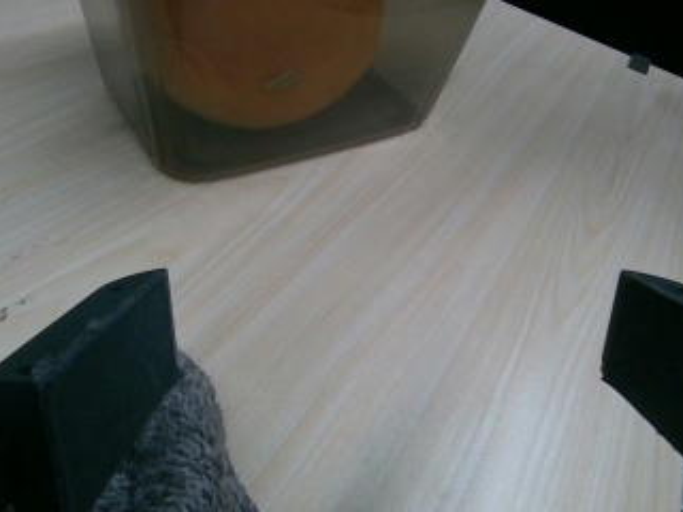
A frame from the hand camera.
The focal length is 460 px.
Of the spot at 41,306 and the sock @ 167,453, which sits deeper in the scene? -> the spot at 41,306
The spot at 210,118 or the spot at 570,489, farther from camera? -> the spot at 210,118
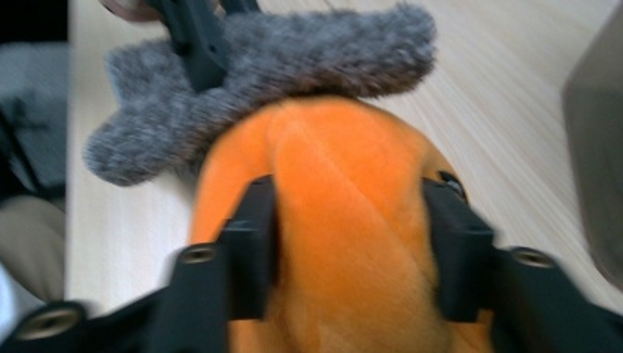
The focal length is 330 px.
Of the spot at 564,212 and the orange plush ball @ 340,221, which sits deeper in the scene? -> the spot at 564,212
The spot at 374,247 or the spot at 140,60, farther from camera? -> the spot at 140,60
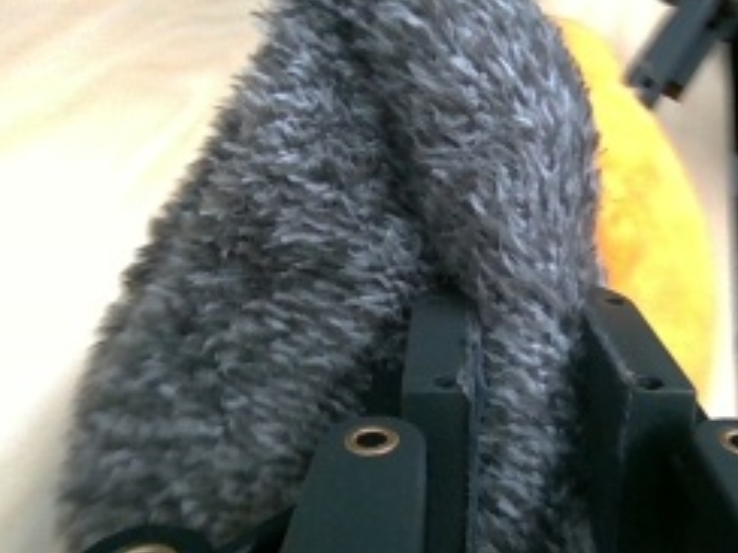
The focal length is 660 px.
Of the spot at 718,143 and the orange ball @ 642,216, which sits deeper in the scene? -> the spot at 718,143
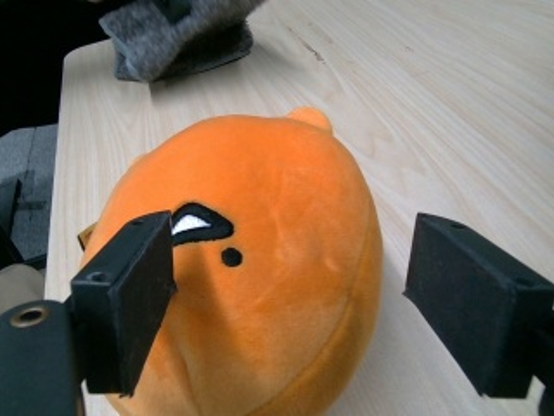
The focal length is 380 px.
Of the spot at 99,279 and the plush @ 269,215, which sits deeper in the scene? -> the plush @ 269,215
